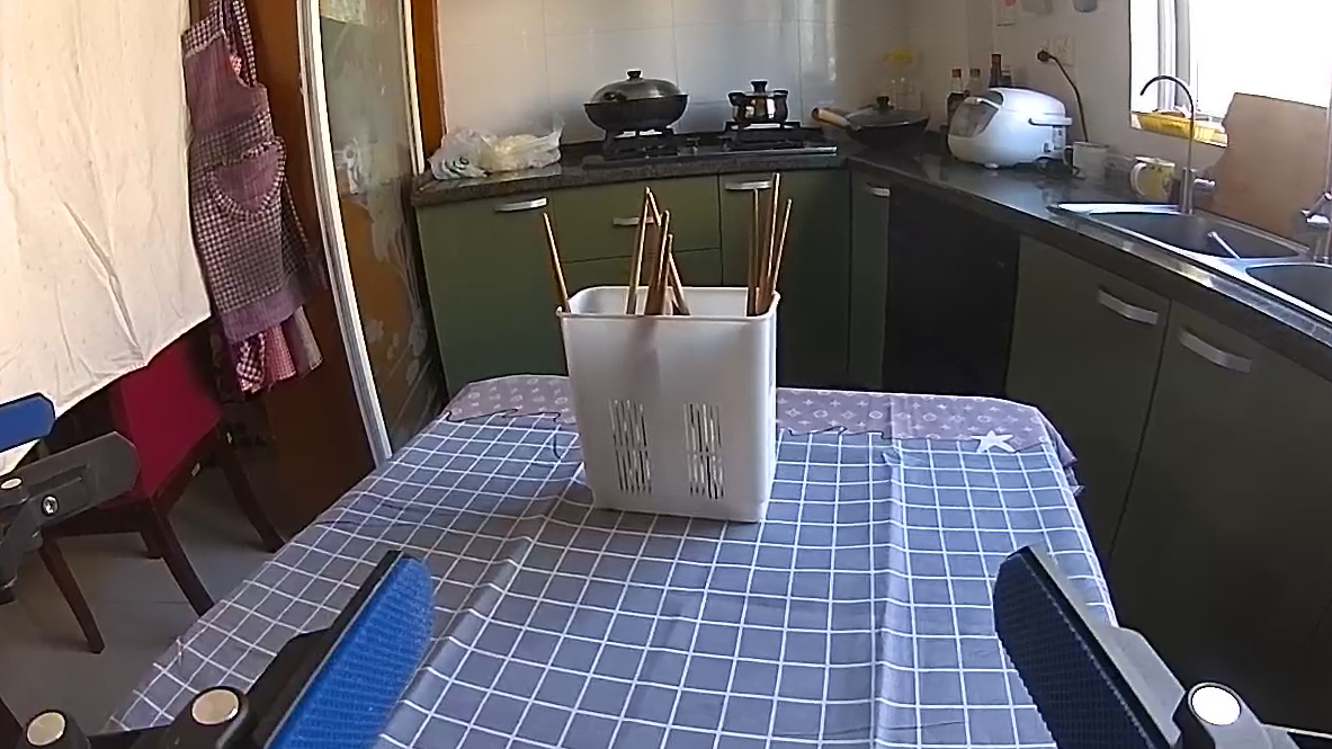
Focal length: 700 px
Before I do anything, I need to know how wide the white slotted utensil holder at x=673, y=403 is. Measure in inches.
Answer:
I'd put it at 5.5 inches.
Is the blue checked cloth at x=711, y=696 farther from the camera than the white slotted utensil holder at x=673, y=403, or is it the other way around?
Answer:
The white slotted utensil holder is more distant.
